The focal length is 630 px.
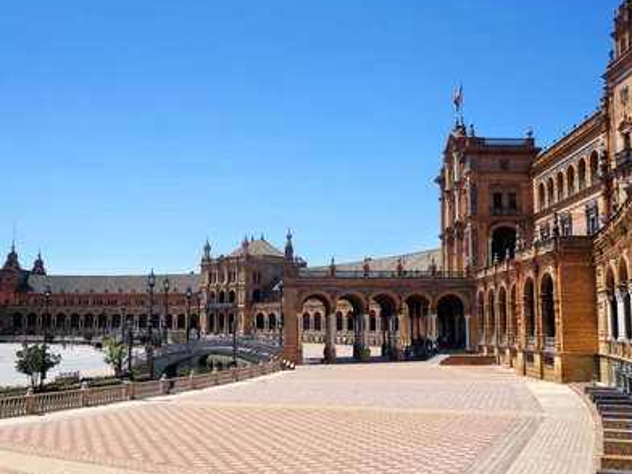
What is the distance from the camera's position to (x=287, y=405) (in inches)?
1003

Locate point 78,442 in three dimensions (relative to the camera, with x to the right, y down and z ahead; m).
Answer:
(-6.51, 5.63, 16.77)

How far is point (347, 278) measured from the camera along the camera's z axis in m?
57.4

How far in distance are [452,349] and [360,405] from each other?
36741mm

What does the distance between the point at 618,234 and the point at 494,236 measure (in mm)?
32392

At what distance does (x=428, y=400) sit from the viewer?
26.4m

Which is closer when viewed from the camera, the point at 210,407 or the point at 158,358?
the point at 210,407

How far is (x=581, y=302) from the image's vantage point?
34068mm

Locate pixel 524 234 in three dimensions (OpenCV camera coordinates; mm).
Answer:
(18835, -179, 58459)

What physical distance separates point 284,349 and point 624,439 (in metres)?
43.6

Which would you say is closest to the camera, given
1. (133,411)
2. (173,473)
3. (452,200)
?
(173,473)

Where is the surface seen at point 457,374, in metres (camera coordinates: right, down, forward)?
(8.98, 8.84, 40.76)

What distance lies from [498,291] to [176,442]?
3697cm

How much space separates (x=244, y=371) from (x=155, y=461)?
1030 inches

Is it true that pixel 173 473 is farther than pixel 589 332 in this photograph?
No

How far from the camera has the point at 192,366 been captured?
2837 inches

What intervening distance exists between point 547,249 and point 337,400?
16102 millimetres

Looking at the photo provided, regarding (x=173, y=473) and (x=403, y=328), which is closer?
(x=173, y=473)

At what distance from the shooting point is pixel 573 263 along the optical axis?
3458cm

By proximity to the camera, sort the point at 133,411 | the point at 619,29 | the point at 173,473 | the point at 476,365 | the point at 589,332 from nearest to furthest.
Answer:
the point at 173,473 → the point at 133,411 → the point at 589,332 → the point at 619,29 → the point at 476,365

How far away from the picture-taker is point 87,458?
14.5m

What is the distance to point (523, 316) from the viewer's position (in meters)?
41.5

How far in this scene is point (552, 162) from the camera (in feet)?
175
